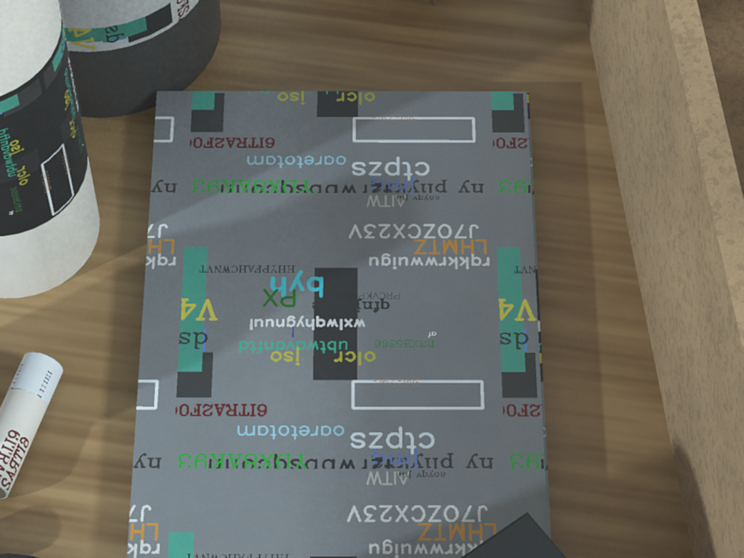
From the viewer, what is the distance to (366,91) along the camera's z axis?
0.803 metres

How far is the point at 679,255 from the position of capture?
26.92 inches

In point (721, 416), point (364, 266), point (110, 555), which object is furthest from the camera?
point (364, 266)

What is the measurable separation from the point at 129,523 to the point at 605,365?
173 millimetres

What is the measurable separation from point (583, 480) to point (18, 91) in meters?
0.227

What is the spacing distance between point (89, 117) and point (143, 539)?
17.9 centimetres

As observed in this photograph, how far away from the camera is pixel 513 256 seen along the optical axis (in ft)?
2.466

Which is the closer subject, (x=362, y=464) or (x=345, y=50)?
(x=362, y=464)

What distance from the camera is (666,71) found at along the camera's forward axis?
67.9 centimetres

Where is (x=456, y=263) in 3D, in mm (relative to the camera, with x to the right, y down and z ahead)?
(29, -5, 750)

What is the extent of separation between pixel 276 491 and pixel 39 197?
0.411ft

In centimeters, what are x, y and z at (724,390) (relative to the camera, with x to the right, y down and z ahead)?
(10.5, 3.3, 63.5)

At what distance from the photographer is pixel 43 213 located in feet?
2.357

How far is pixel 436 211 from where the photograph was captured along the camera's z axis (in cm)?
76.2

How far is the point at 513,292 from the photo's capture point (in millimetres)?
744

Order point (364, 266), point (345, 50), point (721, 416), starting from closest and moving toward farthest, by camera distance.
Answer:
point (721, 416)
point (364, 266)
point (345, 50)

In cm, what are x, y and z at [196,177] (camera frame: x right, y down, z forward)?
(-6.3, -3.7, 76.9)

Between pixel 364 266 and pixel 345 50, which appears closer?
pixel 364 266

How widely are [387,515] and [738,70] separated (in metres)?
0.231

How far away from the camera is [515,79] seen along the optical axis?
2.644ft

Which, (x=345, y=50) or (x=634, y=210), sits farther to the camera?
(x=345, y=50)

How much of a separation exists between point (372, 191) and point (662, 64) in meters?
0.129

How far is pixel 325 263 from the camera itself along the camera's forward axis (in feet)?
2.460
